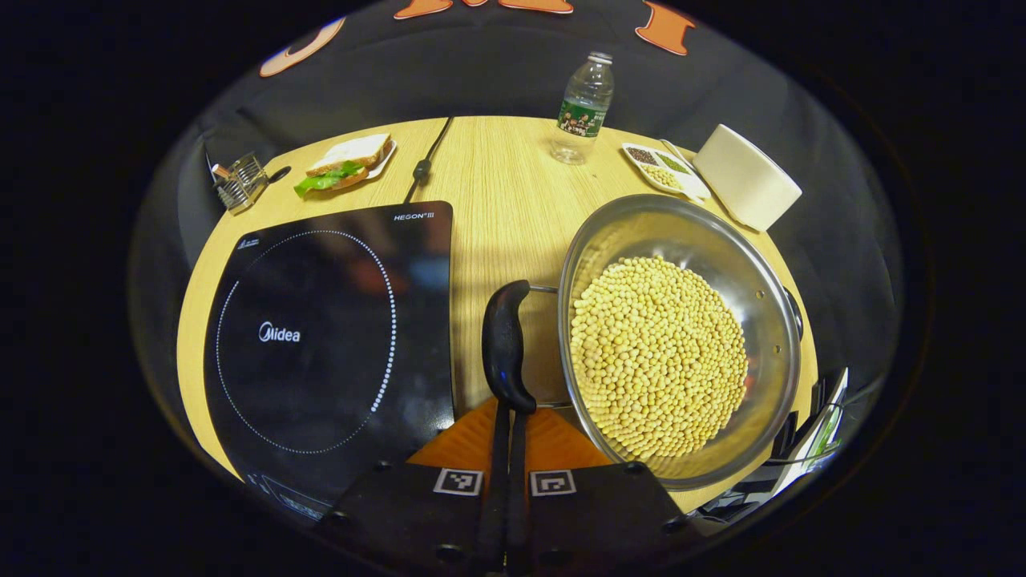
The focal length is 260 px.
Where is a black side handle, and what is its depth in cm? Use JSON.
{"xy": [500, 331], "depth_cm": 12.2}
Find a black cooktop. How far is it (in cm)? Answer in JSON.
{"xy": [325, 359], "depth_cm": 11.7}
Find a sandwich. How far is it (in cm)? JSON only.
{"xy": [354, 157], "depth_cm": 22.8}
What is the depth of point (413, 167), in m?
0.28
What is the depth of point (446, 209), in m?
0.18
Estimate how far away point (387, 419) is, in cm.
10.9
